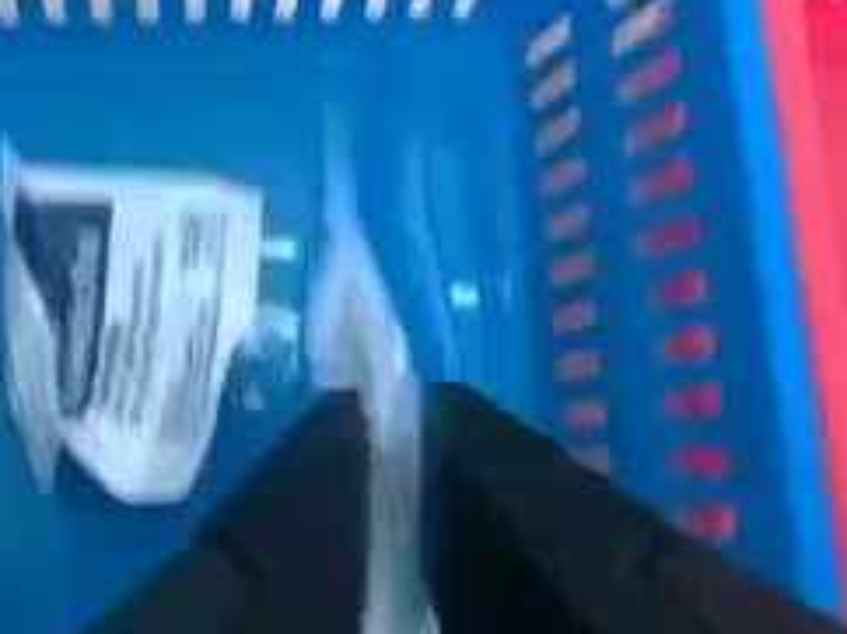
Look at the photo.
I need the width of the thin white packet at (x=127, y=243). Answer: 1.3 in
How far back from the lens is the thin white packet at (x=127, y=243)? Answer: 6.5 in
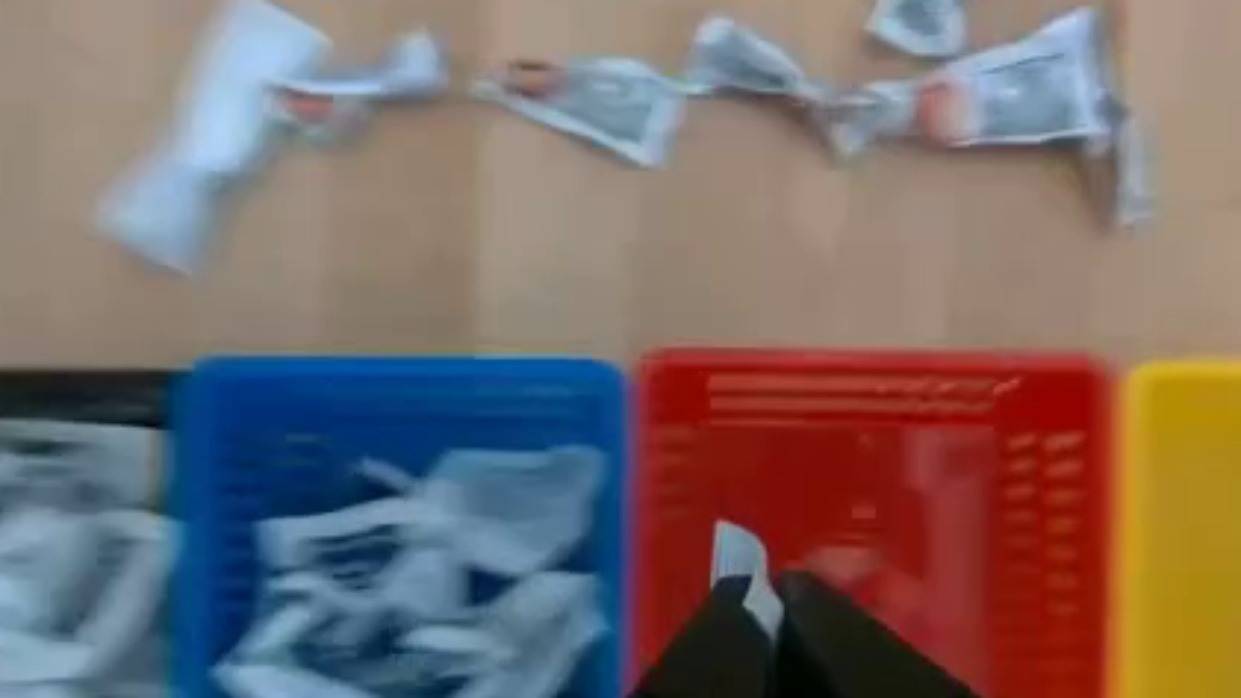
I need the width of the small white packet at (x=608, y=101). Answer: 1.0 in
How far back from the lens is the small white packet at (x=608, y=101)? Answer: 11.2 in
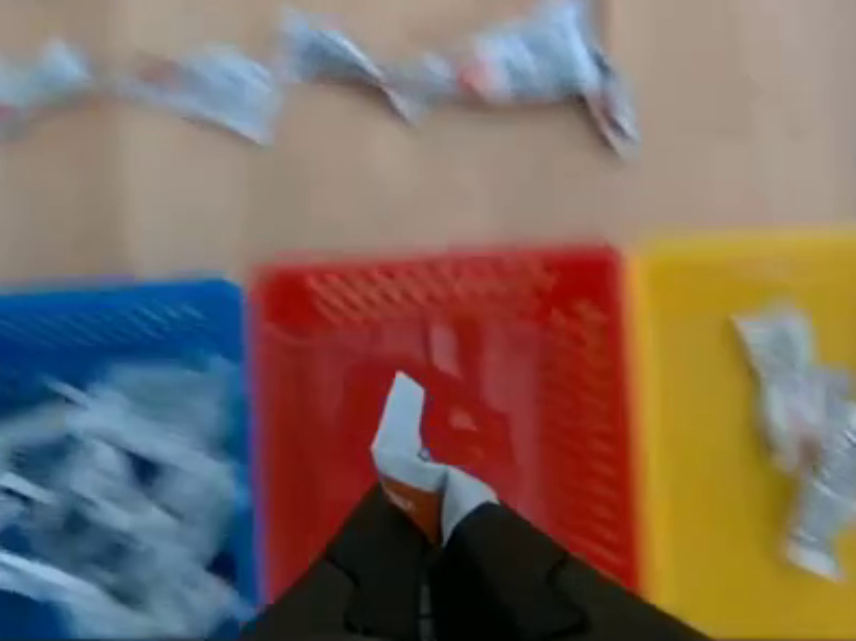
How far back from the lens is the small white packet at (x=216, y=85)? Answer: 10.5 in
